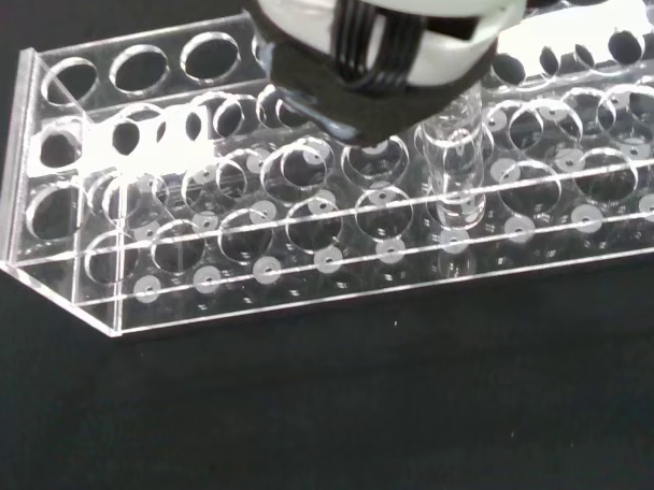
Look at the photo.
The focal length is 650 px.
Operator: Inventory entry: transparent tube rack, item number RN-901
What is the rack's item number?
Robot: The rack's item number is RN-901.
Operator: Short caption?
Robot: Clear rack on a dark surface
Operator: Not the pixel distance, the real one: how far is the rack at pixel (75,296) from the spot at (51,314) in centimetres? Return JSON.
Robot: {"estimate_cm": 5.2}
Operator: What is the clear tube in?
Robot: The clear tube is in the transparent rack.
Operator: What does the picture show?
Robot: A robot gripper hangs over a clear plastic rack with rows of round holes and a transparent tube in it, on a dark surface.
